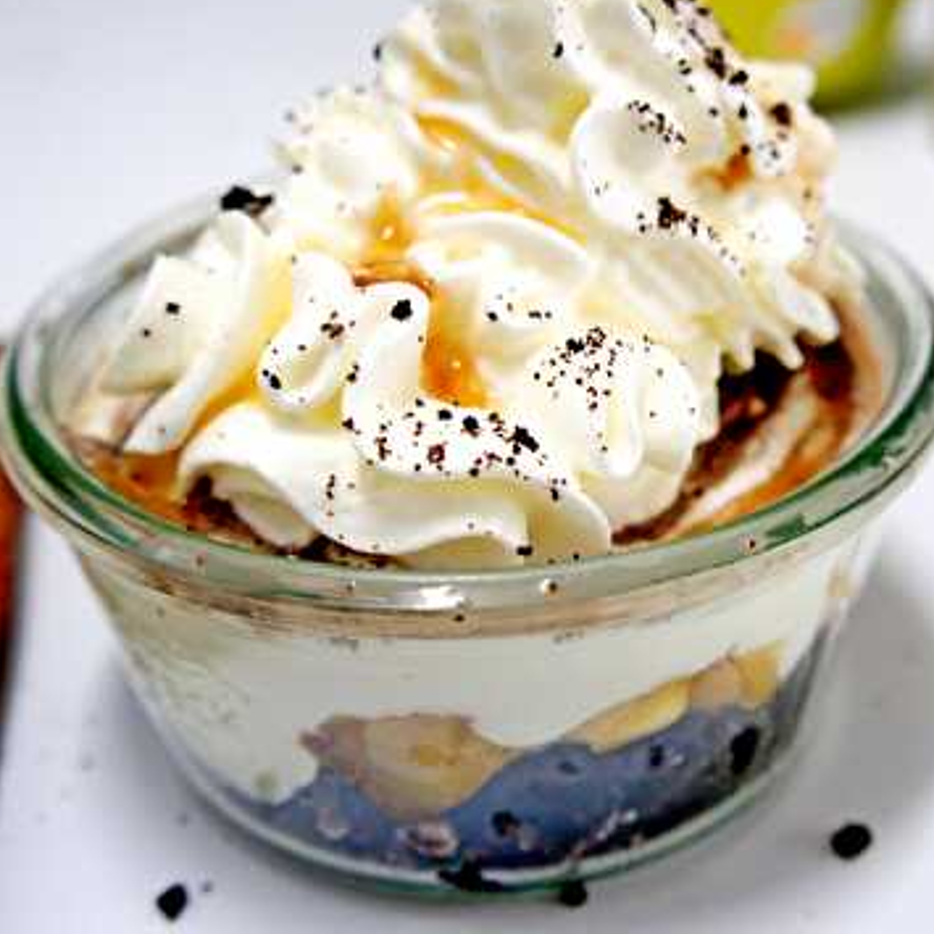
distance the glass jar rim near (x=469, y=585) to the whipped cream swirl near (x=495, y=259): 4.1 cm.
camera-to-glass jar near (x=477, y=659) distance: 23.0 cm.
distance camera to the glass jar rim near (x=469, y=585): 22.6 cm.
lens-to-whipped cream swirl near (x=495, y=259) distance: 25.0 cm.
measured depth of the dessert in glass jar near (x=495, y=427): 23.7 cm.
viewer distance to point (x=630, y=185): 25.4 cm.
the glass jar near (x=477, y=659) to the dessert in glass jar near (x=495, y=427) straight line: 2.4 cm.
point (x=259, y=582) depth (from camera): 23.0 cm.
